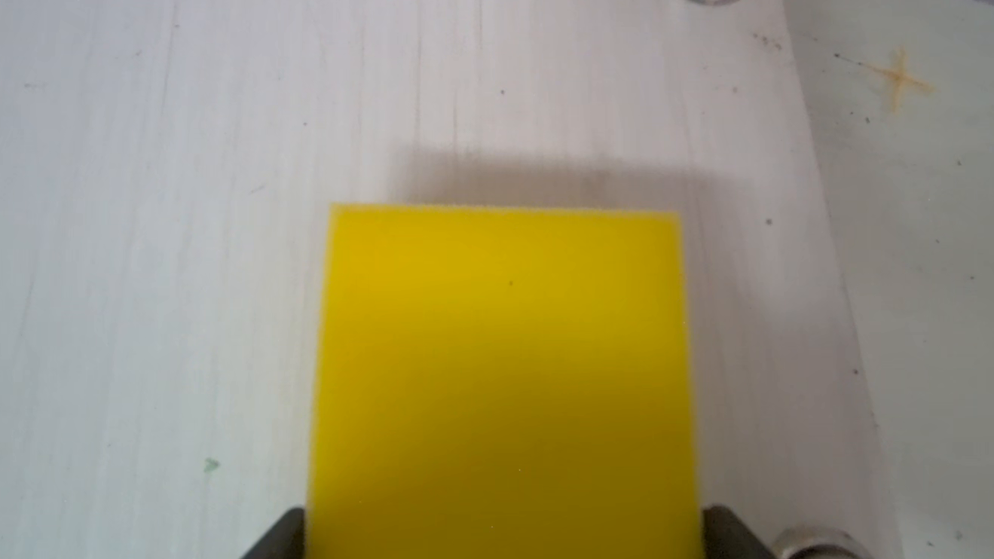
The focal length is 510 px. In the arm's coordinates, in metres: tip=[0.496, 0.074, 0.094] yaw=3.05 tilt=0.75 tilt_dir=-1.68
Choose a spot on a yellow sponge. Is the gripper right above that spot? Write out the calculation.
Yellow sponge: pixel (506, 509)
Spot straight below the gripper: (499, 536)
Gap right in the image: about 0.000 m
Gap up in the image: about 0.006 m
Image right, in the arm's axes = (cos(yaw), sin(yaw)) = (cos(3.05), sin(3.05)) = (-0.996, 0.091)
Image up, in the arm's axes = (-sin(yaw), cos(yaw)) = (-0.091, -0.996)
Move = gap right * image right + gap up * image up = 0.000 * (-0.996, 0.091) + 0.006 * (-0.091, -0.996) = (-0.001, -0.006) m
New position = tip + move = (0.496, 0.074) + (-0.001, -0.006) = (0.495, 0.068) m
Distance to move = sqrt((-0.001)^2 + (-0.006)^2) = 0.006 m
Lined up (within 0.02 m)? 0.006 < 0.02, so yes
